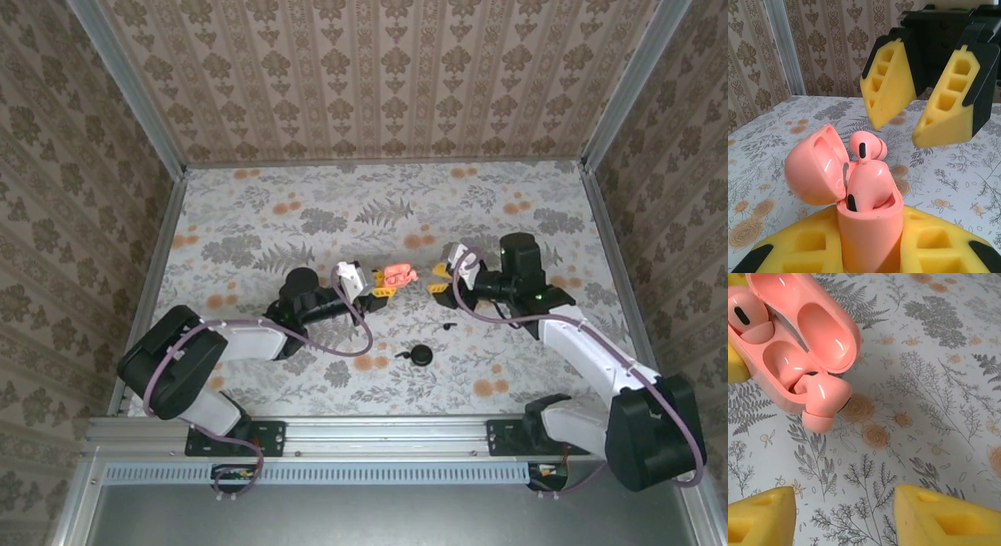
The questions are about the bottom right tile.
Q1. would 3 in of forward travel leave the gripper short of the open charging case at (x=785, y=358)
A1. nope

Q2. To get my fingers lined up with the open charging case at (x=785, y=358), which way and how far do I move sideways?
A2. Probably 2.4 cm to the left.

